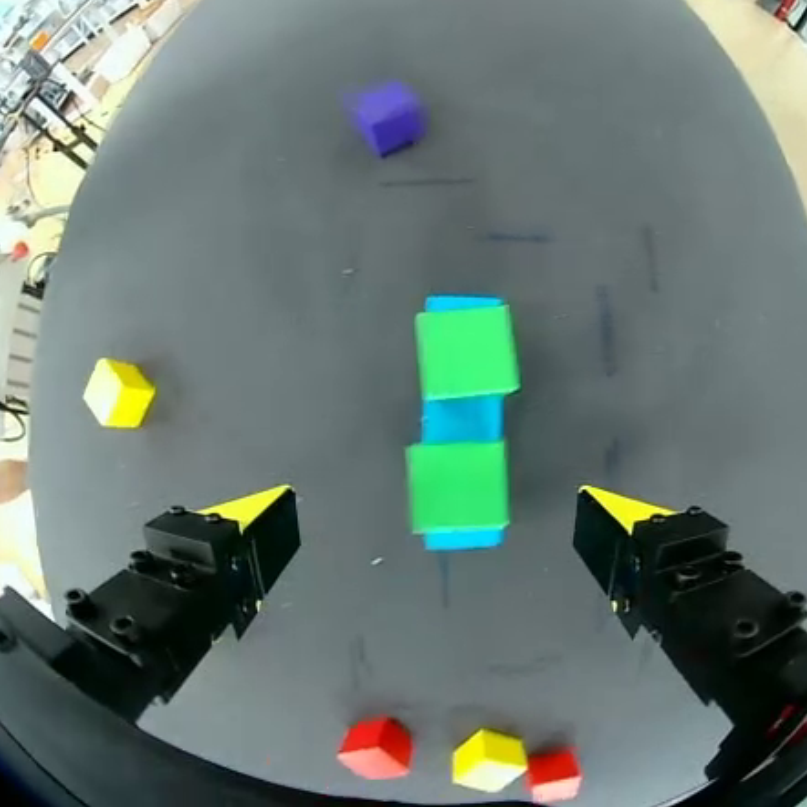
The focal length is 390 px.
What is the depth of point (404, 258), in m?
0.195
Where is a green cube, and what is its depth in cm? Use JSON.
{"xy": [457, 479], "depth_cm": 12.1}
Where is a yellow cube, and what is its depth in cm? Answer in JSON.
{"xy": [119, 397], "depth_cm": 15.6}
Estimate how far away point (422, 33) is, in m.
0.229
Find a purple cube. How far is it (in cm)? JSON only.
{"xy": [387, 110], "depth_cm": 18.1}
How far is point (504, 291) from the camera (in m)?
0.190
